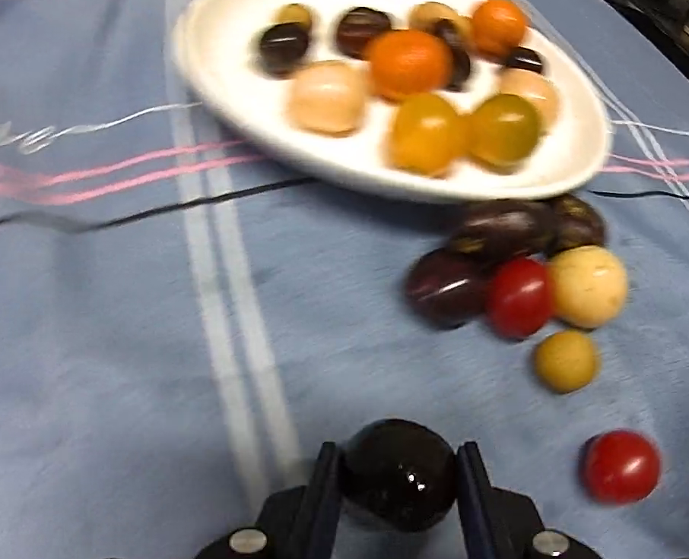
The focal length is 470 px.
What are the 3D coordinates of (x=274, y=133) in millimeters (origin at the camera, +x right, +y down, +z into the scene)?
(-28, -57, 175)

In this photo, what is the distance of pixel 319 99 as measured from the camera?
8.03 inches

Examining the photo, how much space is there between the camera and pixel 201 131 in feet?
0.725

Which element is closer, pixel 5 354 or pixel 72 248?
pixel 5 354

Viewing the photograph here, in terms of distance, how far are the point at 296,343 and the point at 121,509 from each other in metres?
0.087

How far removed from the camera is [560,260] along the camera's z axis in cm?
18.6

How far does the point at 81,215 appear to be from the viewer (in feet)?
0.604

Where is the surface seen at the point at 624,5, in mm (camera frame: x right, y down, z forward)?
(732, -793, 956)

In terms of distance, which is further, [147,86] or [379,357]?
[147,86]

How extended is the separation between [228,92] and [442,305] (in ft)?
0.496

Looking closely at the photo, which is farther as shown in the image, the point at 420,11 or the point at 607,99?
the point at 607,99

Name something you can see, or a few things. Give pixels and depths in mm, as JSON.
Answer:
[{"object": "glossy dark plum", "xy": [398, 488], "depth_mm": 101}, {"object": "small yellow fruit", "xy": [565, 361], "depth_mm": 165}, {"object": "white plate", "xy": [215, 14], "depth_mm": 242}, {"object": "blue striped tablecloth", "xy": [17, 348], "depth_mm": 145}, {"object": "pale round fruit", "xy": [589, 287], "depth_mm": 173}, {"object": "lone red tomato", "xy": [622, 467], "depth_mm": 138}]

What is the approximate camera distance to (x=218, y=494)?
0.134 meters

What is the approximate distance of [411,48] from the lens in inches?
8.88

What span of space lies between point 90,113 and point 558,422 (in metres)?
0.278

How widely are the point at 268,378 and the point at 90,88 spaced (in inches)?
8.13

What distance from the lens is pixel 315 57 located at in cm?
26.2

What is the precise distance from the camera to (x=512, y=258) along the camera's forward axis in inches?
7.00
